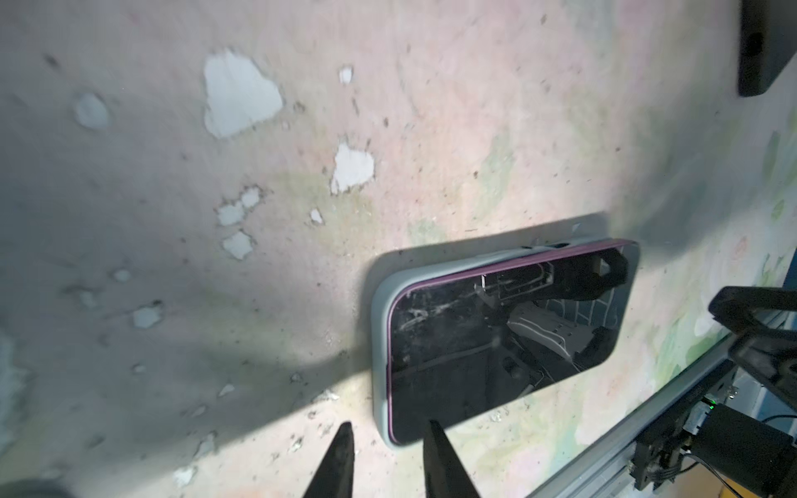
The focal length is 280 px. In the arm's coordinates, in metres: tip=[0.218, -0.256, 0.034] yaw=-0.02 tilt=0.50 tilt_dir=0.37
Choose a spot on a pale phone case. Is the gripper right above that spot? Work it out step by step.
Pale phone case: pixel (382, 328)
Going straight down, the gripper lands at: (359, 391)
Offset right in the image: about 0.005 m
Offset up in the image: about 0.030 m
Image right, in the arm's axes = (cos(yaw), sin(yaw)) = (cos(-0.02), sin(-0.02)) = (1.000, -0.020)
Image up, in the arm's axes = (-sin(yaw), cos(yaw)) = (0.020, 1.000)
Move = offset right * image right + offset up * image up = 0.005 * (1.000, -0.020) + 0.030 * (0.020, 1.000) = (0.006, 0.030) m
Goal = tip + move = (0.218, -0.256) + (0.006, 0.030) = (0.224, -0.226) m
Distance to move = sqrt(0.006^2 + 0.030^2) = 0.031 m
Lined up (within 0.02 m)? 0.031 >= 0.02, so no
